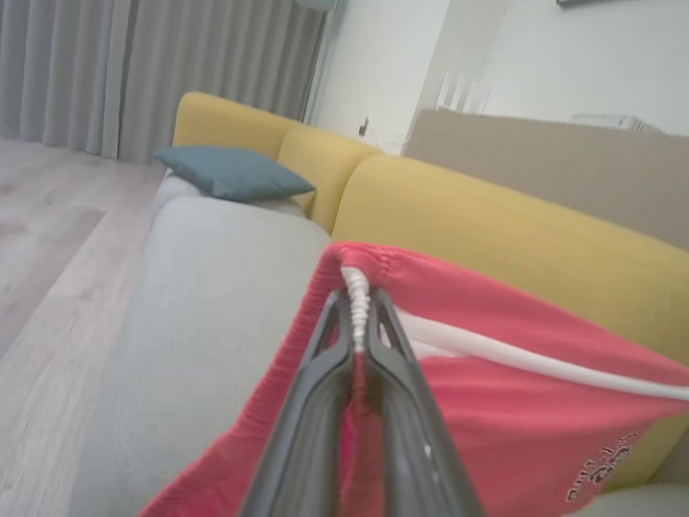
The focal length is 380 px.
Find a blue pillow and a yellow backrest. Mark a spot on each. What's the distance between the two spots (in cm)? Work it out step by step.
Blue pillow: pixel (230, 172), depth ~ 139.4 cm
Yellow backrest: pixel (594, 267), depth ~ 56.4 cm
Offset across the image ~ 89.5 cm
Depth offset = 139.4 - 56.4 = 83.0 cm
Total distance = sqrt(offset across the image**2 + depth offset**2) = sqrt(89.5**2 + 83.0**2) = 122.1 cm
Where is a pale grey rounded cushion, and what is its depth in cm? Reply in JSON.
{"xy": [230, 257], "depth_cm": 83.3}
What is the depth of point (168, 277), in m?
0.70
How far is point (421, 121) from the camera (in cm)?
163.3
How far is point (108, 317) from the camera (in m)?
1.09
